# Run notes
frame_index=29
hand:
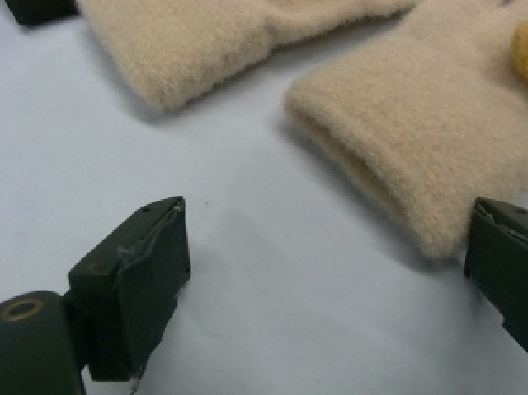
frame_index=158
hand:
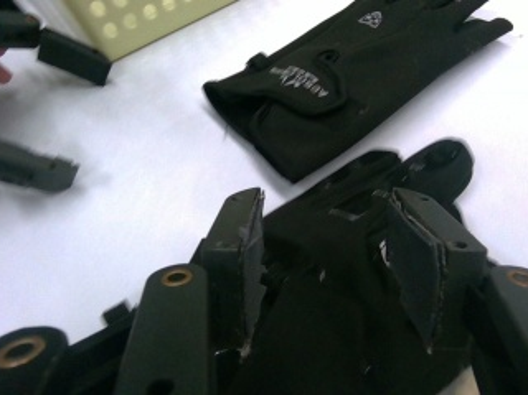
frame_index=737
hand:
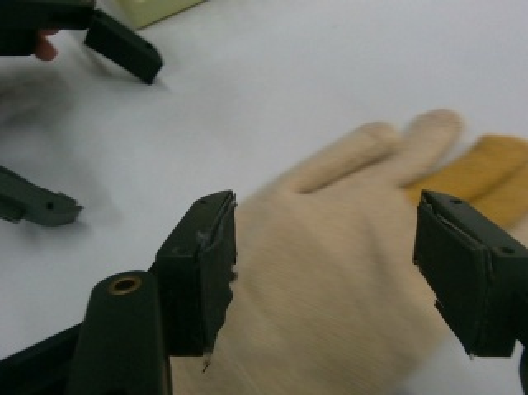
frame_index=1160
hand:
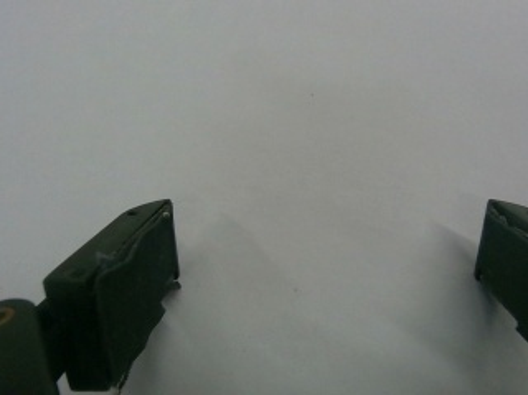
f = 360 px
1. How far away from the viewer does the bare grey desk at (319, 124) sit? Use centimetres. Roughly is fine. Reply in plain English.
Depth: 13 cm.
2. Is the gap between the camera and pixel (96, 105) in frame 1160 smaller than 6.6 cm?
no
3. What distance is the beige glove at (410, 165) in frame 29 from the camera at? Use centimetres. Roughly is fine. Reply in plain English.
Maybe 9 cm.
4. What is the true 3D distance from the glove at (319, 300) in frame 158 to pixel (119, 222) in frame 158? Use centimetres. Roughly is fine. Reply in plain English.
Best guess: 11 cm.
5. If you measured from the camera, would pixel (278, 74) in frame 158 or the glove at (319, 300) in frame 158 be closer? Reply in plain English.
The glove at (319, 300) in frame 158, by the look of it.
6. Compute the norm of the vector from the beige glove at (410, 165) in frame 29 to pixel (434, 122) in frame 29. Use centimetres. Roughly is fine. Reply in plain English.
Close to 2 cm.
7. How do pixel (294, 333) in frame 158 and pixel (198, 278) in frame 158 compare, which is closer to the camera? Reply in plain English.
Pixel (198, 278) in frame 158.
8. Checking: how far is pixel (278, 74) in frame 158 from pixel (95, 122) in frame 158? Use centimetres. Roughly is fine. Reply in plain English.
12 cm or so.
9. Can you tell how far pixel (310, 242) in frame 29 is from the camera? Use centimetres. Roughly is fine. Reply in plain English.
Somewhere near 11 cm.
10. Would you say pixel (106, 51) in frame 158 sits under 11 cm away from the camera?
no
